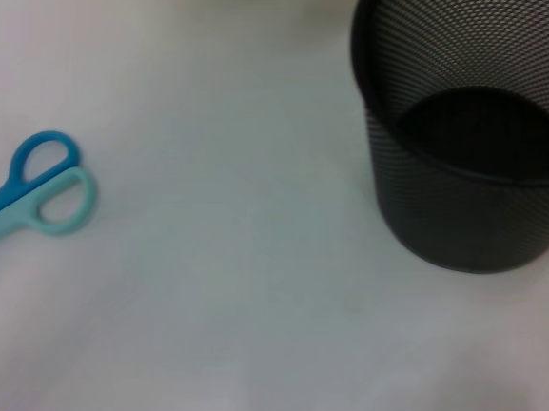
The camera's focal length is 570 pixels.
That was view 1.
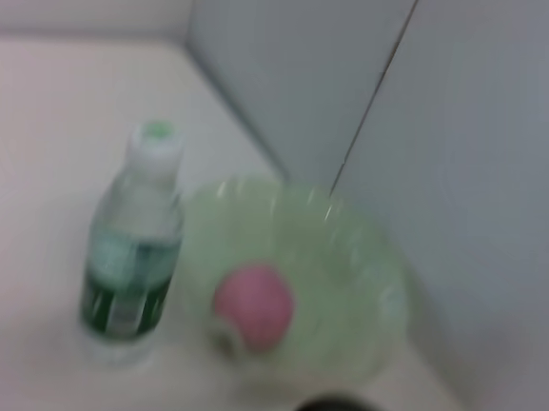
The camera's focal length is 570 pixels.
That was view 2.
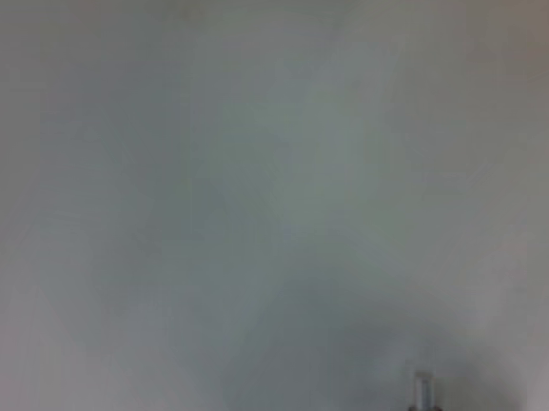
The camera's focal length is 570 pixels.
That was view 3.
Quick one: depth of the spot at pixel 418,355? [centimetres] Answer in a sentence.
The spot at pixel 418,355 sits 19.0 cm from the camera.
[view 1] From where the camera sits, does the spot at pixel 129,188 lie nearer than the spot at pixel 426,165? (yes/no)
No.
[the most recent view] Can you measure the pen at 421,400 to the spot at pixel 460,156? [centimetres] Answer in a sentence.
The estimated distance from the spot at pixel 460,156 to the pen at 421,400 is 8.1 cm.
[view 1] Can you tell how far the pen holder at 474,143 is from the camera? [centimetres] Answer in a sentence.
The camera sees the pen holder at 474,143 at a depth of 23.7 cm.
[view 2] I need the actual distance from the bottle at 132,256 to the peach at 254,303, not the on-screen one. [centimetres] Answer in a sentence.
The vector from the bottle at 132,256 to the peach at 254,303 has a length of 10.8 cm.
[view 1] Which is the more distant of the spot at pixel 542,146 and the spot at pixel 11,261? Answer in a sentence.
When the spot at pixel 542,146 and the spot at pixel 11,261 are compared by camera distance, the farther is the spot at pixel 11,261.
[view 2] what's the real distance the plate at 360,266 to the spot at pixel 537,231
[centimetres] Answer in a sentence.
As the crow flies, the plate at 360,266 to the spot at pixel 537,231 is 16.7 cm.
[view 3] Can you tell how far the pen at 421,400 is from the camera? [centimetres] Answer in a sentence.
The depth of the pen at 421,400 is 18.7 cm.
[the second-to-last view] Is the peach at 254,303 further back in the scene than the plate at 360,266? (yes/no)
No.
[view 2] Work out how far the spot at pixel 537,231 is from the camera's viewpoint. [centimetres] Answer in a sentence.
The estimated depth of the spot at pixel 537,231 from the camera is 41.0 cm.
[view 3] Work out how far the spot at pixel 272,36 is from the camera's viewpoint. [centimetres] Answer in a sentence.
Relative to the camera, the spot at pixel 272,36 sits at a depth of 20.0 cm.
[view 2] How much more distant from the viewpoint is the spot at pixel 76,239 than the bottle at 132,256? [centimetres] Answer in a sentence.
The depth gap between the bottle at 132,256 and the farther spot at pixel 76,239 is 13.0 cm.
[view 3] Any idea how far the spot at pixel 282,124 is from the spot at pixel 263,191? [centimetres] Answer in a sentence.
The real-world distance between the spot at pixel 282,124 and the spot at pixel 263,191 is approximately 2.4 cm.
